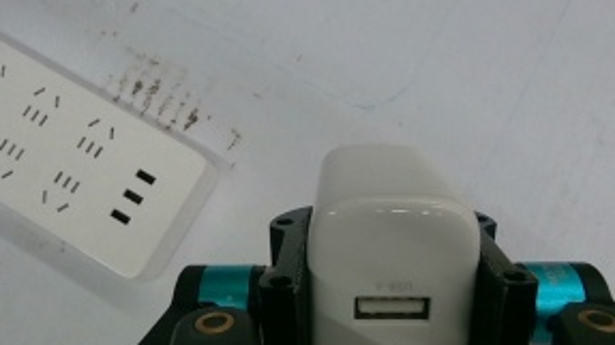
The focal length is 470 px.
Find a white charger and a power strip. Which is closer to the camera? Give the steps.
White charger: at (395, 236), depth: about 8.3 cm
Power strip: at (56, 153), depth: about 28.4 cm
Depths: 8.3 < 28.4
Closer to the camera: white charger
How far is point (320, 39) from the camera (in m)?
0.324
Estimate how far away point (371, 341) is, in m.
0.089
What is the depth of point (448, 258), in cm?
8.4
